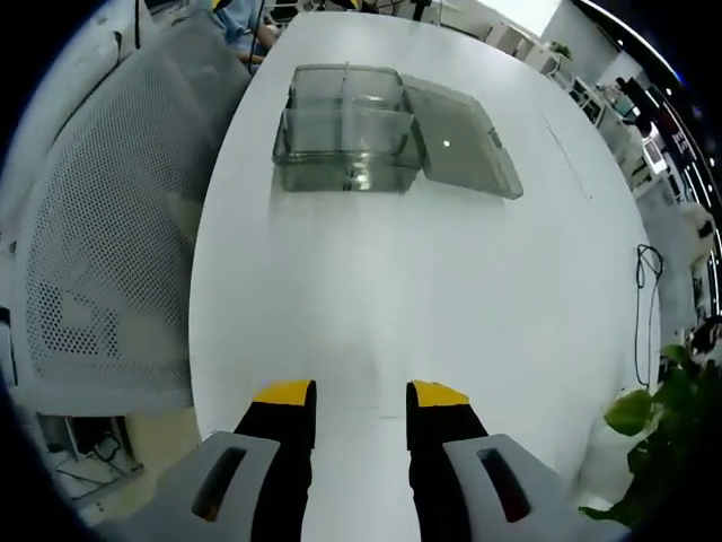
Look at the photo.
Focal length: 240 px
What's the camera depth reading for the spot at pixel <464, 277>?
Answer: Estimated at 19 centimeters.
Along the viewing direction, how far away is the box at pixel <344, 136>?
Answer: It's roughly 21 centimeters from the lens.
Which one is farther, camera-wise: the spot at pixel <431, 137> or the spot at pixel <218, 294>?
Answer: The spot at pixel <431, 137> is the more distant one.
